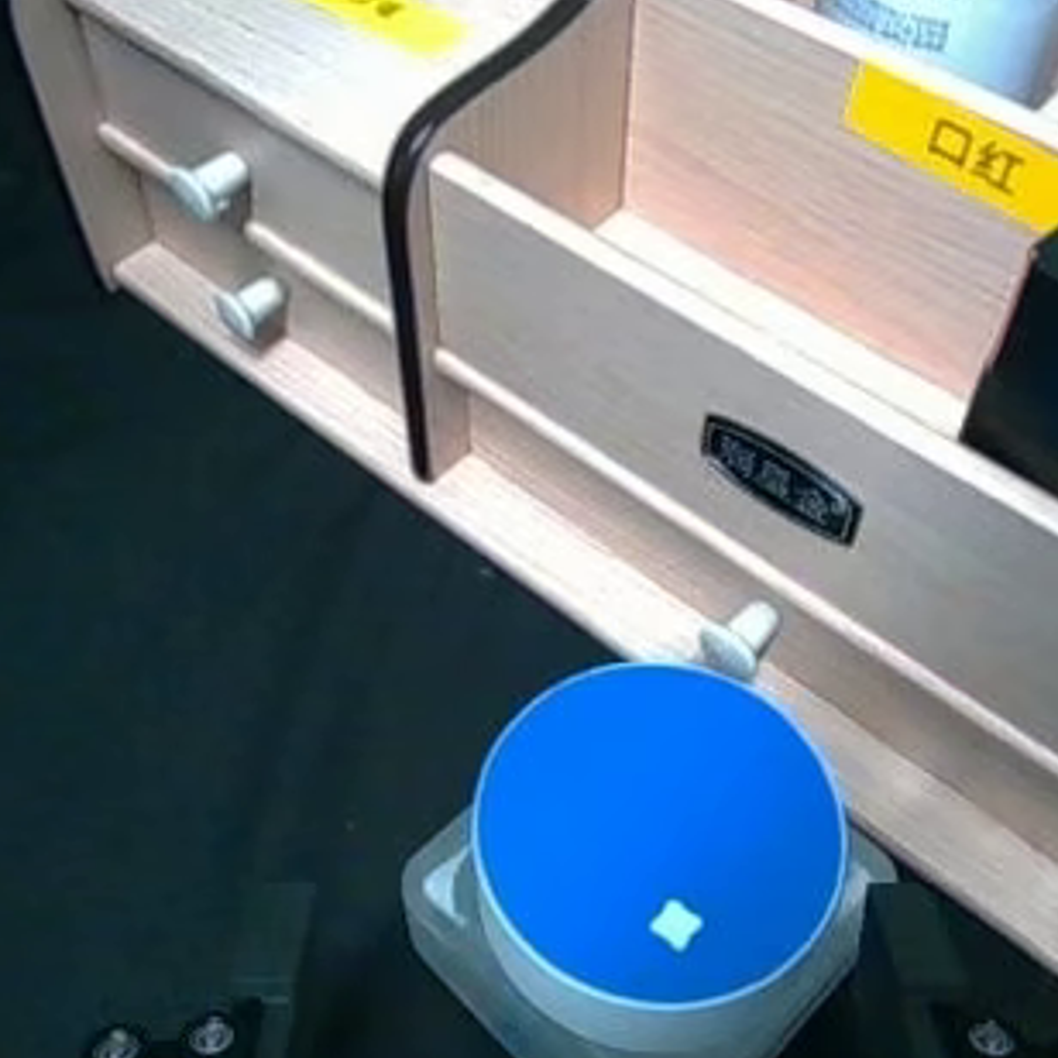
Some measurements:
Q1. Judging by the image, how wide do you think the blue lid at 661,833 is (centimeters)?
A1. Roughly 5.2 centimeters

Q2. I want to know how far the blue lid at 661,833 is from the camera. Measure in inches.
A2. Roughly 7.6 inches

